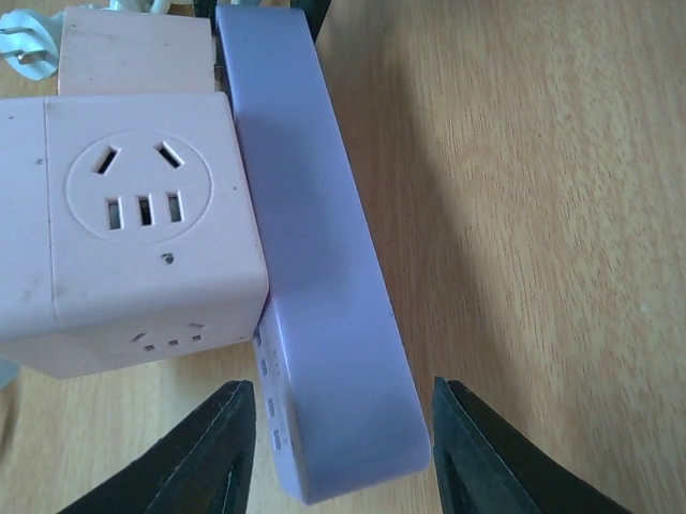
Query: Along the gripper's pointing direction, would the socketed cube near 129,214 lie beyond a 3 centimeters advance?
Result: nope
Query: How far must the end effector travel sideways and vertically to aim directly at the socketed cube near 129,214 (centimeters)? No need to be exact. Tell me briefly.
Result: Jog 5 centimeters to the left and 4 centimeters up.
